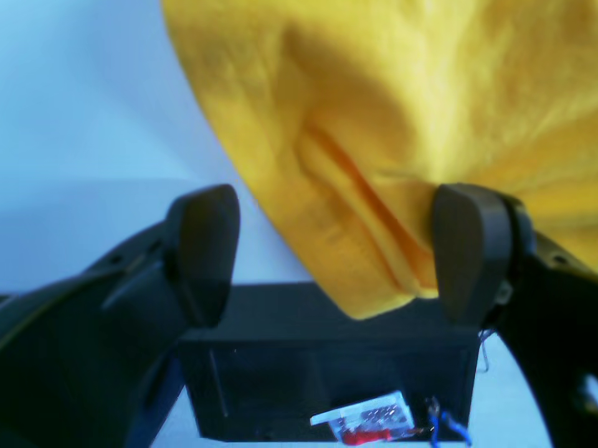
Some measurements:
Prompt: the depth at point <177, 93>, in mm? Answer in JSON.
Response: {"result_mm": 119}

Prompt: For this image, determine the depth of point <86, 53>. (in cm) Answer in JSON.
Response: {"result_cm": 12.0}

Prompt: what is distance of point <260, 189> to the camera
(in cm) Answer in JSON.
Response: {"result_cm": 11.1}

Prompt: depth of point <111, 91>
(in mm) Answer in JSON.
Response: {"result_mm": 123}

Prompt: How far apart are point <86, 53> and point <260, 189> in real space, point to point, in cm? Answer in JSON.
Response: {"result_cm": 7.3}

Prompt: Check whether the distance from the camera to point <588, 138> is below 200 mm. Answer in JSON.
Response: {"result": true}

